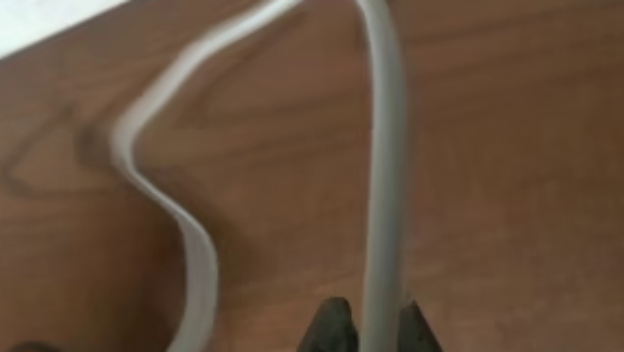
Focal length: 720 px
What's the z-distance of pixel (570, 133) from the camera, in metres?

0.349 m.

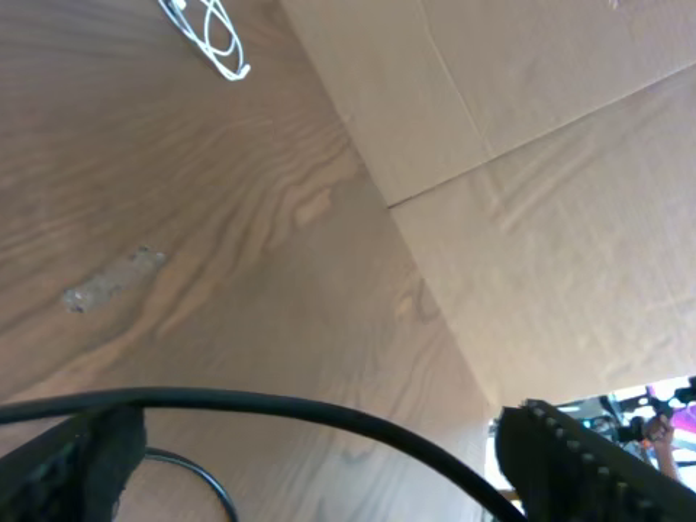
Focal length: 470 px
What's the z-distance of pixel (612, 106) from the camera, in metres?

0.613 m.

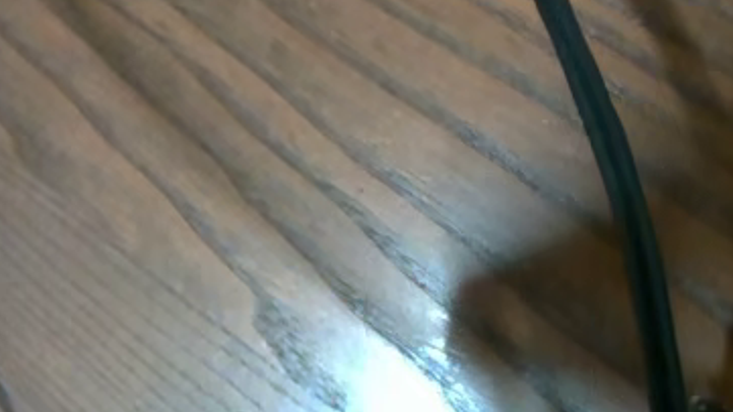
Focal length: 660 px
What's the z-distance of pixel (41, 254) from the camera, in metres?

0.176 m.

